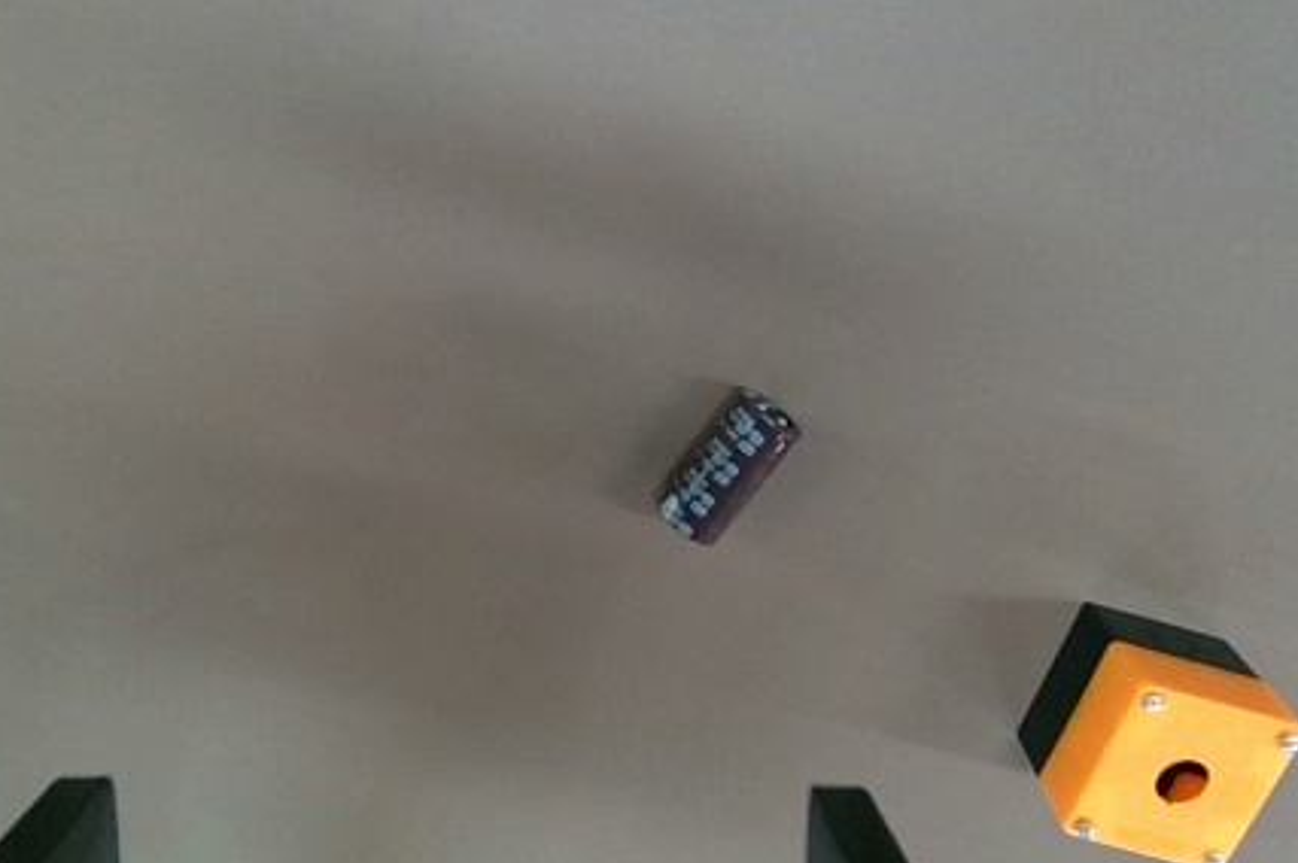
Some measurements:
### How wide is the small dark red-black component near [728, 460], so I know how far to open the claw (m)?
Approximately 0.032 metres

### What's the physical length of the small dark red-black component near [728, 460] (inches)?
Approximately 2.5 inches

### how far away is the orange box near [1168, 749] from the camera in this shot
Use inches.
Approximately 18.4 inches

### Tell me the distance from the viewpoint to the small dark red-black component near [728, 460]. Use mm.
Approximately 472 millimetres

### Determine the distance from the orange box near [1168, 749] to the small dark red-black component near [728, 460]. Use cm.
Approximately 21.1 centimetres

